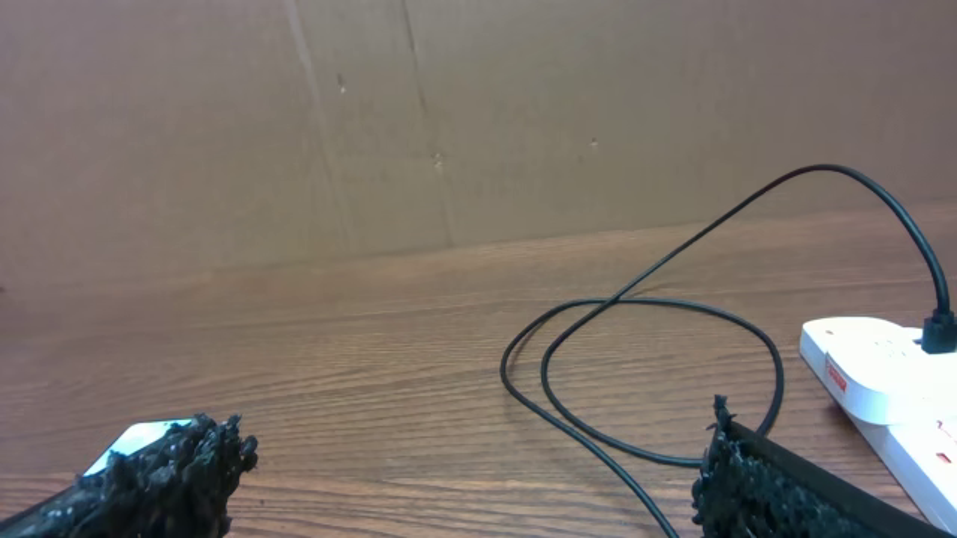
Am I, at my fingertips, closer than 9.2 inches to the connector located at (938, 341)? nope
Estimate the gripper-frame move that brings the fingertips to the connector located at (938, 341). 9.6 inches to the right / 2.8 inches down / 5.7 inches forward
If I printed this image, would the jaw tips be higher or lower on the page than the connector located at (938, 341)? lower
